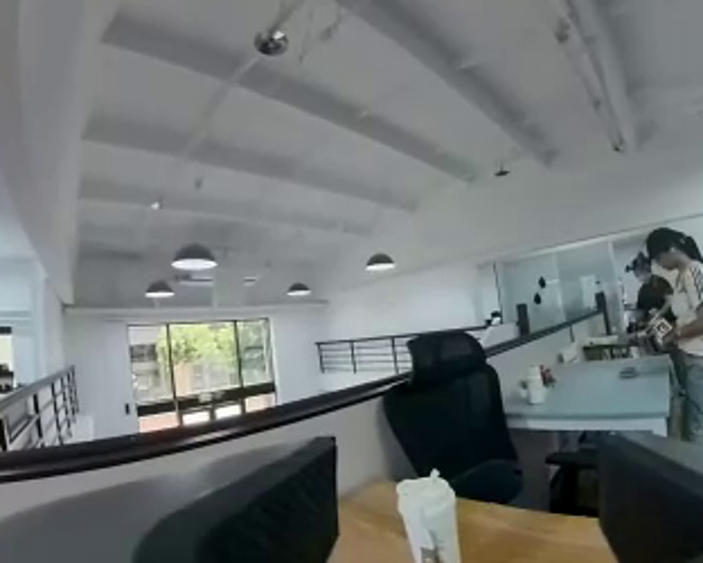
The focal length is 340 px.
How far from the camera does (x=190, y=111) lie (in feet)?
12.258

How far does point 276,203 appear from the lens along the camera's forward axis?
6238 millimetres

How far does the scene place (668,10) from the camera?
5.118 ft

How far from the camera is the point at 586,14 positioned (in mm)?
1768

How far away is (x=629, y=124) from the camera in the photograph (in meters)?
3.140

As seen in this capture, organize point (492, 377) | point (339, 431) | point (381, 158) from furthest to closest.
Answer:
point (381, 158), point (492, 377), point (339, 431)

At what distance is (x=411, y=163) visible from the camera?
17.141ft

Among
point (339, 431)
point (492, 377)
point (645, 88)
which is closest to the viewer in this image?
point (339, 431)

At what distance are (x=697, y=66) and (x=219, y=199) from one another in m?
6.919

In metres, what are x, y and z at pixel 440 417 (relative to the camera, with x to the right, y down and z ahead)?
(0.281, 0.469, 1.091)

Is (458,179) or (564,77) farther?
(458,179)

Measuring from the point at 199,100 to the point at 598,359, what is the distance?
16.340 ft

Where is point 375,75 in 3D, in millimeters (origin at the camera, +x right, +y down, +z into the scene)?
(133, -2156, 3326)

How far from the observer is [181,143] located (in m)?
4.245

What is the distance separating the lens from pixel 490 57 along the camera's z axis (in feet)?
8.961

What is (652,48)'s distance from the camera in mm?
2033

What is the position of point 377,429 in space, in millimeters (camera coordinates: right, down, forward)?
(63, 466, 1047)

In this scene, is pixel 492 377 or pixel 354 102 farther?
pixel 354 102

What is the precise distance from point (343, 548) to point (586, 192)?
18.406 feet

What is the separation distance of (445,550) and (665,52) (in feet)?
13.982

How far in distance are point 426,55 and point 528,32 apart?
972 millimetres

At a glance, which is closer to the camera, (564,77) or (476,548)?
(476,548)

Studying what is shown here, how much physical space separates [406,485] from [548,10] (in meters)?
3.091
